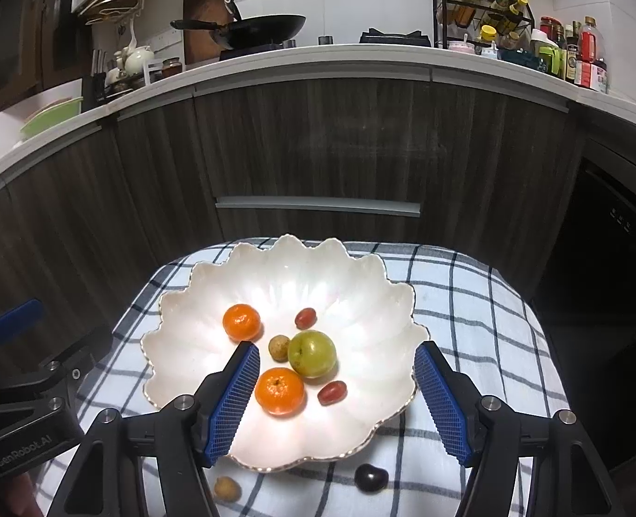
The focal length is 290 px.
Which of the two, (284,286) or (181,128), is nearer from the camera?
(284,286)

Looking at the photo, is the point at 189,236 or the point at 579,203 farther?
the point at 189,236

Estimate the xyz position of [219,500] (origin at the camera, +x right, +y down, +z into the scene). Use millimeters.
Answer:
(-93, 212, 175)

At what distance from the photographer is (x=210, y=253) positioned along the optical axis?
1.575 ft

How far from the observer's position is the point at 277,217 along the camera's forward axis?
79.9 centimetres

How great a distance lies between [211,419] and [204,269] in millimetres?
296

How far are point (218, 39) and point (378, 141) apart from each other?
65.8 cm

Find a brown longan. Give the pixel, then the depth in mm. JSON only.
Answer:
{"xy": [279, 348], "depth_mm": 287}

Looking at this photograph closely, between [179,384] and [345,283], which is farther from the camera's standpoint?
[345,283]

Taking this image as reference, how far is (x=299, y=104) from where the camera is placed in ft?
1.97

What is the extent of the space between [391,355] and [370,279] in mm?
98

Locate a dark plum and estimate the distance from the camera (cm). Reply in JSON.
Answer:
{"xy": [371, 478], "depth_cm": 17.7}

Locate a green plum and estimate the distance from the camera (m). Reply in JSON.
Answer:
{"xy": [311, 353], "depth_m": 0.255}

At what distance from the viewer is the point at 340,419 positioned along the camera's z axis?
0.766ft

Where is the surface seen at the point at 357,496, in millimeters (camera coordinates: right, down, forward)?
(30, 200, 179)

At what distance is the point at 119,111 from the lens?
2.208ft

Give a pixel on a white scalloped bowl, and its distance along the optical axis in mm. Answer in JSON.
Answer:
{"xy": [365, 319], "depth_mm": 323}

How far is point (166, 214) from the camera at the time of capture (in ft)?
2.92

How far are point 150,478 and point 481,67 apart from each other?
0.82 meters

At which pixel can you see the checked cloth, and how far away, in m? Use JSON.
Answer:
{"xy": [472, 319], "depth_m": 0.315}

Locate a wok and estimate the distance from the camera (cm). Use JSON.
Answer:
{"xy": [258, 30], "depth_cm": 65.4}

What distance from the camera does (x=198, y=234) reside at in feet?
2.98

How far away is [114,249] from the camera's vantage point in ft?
2.72
